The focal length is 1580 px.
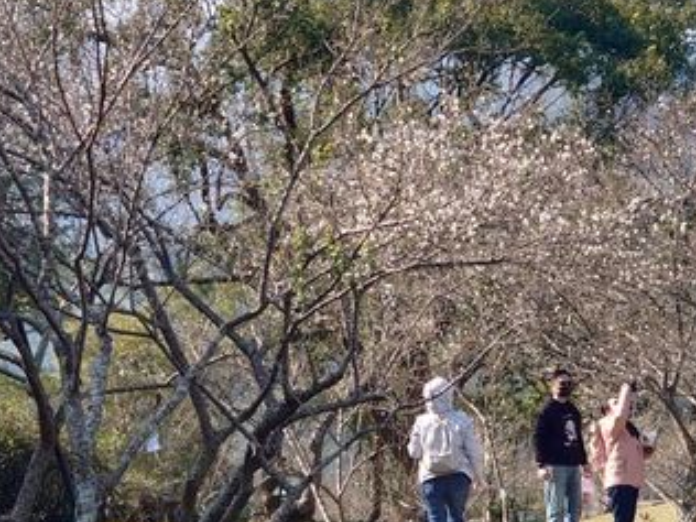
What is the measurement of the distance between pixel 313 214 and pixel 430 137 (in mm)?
1764

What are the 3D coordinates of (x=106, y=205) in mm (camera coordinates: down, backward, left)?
(-324, -9297, 1418)

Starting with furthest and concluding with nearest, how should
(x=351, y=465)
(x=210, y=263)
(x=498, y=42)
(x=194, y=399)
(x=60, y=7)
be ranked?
1. (x=498, y=42)
2. (x=351, y=465)
3. (x=210, y=263)
4. (x=194, y=399)
5. (x=60, y=7)

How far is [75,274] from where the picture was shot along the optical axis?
8067 mm

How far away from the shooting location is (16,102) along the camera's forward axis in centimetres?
927

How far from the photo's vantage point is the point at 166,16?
8.98 m

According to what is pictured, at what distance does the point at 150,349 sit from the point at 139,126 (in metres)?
12.9

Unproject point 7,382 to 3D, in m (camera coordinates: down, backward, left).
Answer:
(1.80, -23.48, 5.05)

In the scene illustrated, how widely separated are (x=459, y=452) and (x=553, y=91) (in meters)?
11.2

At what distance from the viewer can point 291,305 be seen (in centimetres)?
923

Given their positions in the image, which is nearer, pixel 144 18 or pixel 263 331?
pixel 144 18

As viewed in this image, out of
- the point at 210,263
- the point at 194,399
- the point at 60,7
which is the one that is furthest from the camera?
the point at 210,263

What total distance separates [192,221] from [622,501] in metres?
4.07

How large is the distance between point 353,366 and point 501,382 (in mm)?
8500

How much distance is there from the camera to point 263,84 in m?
15.5

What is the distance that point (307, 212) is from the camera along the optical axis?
10.4 meters

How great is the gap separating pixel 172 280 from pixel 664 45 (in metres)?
15.1

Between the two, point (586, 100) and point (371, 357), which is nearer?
point (371, 357)

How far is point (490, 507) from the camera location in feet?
69.7

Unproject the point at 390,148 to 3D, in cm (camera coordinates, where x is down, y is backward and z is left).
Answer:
(-77, -1090, -30)

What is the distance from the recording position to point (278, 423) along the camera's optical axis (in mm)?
9851

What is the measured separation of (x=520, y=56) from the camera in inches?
845

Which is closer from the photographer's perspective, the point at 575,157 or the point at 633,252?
the point at 633,252
